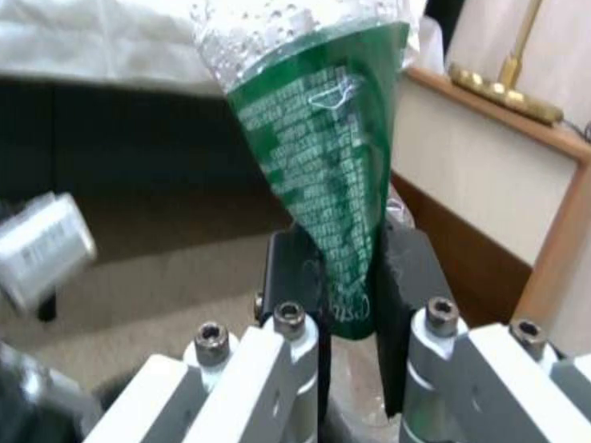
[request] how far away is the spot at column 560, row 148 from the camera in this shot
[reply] ~60.1 cm
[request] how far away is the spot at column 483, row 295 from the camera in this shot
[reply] ~99.4 cm
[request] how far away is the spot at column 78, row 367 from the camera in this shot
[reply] ~60.3 cm
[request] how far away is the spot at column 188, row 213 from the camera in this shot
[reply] ~103.0 cm
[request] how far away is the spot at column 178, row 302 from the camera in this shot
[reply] ~77.6 cm
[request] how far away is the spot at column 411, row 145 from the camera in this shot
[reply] ~79.3 cm
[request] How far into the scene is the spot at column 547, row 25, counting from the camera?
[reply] ~96.3 cm
